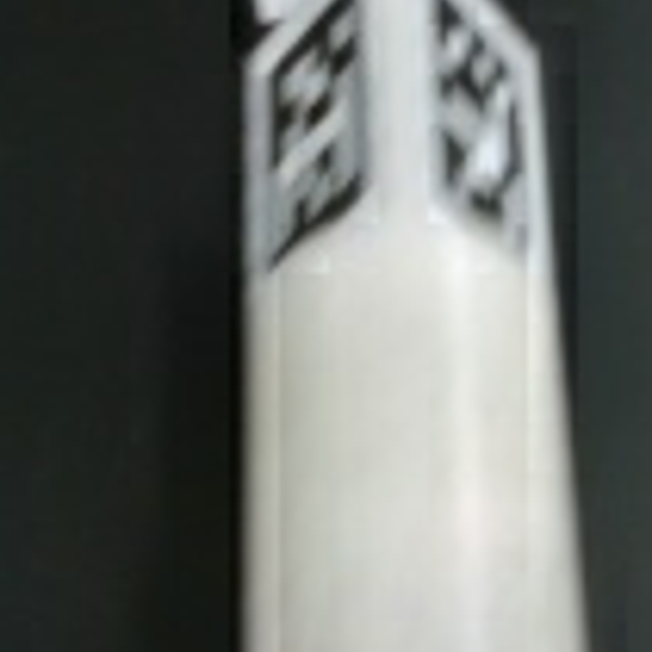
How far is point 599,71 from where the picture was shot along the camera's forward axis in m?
0.171

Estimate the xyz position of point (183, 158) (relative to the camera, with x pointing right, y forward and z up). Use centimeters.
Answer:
(-2.4, 16.7, 1.6)

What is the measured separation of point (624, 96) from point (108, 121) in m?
0.088

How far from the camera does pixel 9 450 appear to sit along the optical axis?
0.155 metres

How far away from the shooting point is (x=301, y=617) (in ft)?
0.358

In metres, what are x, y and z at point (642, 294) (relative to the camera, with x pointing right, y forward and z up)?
(0.053, 0.159, 0.003)

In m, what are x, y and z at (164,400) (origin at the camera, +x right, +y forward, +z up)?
(-0.025, 0.156, -0.007)

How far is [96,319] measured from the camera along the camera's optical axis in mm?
160

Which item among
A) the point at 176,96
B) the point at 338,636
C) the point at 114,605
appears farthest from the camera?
the point at 176,96

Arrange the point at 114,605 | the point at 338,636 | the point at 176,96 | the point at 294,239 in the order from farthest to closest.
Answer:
the point at 176,96 > the point at 114,605 > the point at 294,239 > the point at 338,636

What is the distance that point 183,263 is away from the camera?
16.3cm

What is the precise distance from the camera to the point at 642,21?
0.173 metres

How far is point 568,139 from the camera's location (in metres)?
0.167

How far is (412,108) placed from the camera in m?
0.121

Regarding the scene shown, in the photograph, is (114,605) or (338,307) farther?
(114,605)

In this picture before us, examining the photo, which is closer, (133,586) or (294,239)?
(294,239)

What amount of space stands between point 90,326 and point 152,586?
2.7 cm

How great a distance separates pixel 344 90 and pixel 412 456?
31mm

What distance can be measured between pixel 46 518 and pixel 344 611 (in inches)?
2.47

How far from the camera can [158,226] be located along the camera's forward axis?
164mm

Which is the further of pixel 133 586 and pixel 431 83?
pixel 133 586
